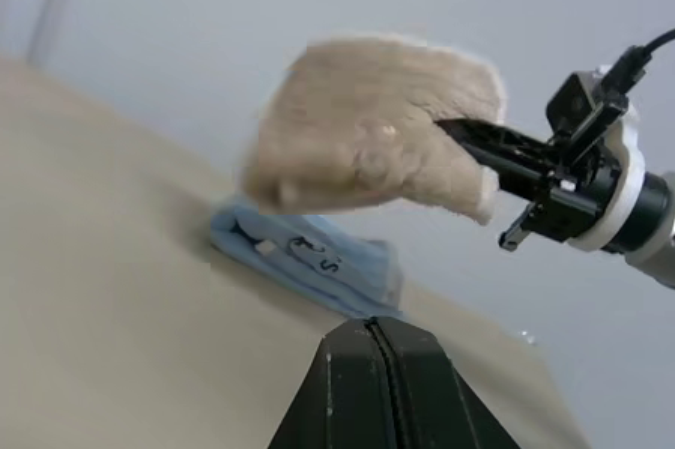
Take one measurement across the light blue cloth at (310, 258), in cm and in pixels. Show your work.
True size ≈ 15.1 cm
Edge pixels: (211, 222), (401, 291)
Size in the image = √((401 - 211)² + (291 - 222)²) = 202 px
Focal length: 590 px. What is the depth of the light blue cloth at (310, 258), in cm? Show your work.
Distance from the camera = focal length · true size / size in the image = 590 · 15.1 / 202 = 44.1 cm
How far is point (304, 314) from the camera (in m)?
0.398
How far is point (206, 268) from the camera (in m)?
0.390
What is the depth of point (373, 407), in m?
0.068
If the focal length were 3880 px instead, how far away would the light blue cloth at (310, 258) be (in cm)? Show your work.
Distance from the camera = focal length · true size / size in the image = 3880 · 15.1 / 202 = 290.0 cm
